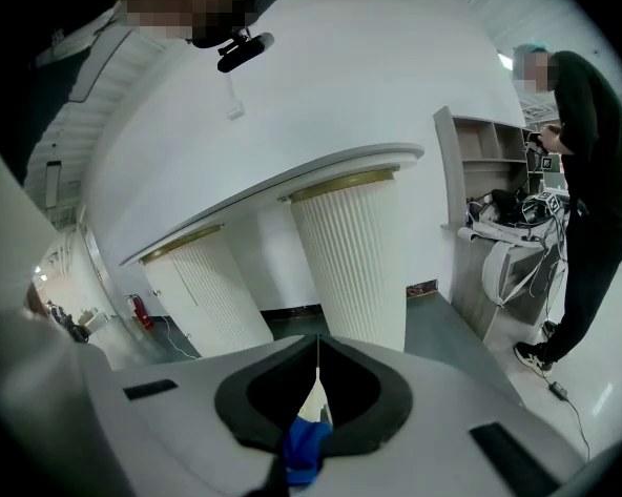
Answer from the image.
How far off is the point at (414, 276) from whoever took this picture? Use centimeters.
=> About 83.1 cm
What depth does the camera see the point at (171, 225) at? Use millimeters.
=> About 944 mm
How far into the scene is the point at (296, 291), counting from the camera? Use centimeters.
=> About 96.8 cm
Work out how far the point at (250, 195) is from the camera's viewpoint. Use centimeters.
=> About 29.0 cm
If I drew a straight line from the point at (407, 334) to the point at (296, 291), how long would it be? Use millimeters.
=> About 666 mm
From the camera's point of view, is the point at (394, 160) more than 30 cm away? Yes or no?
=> No
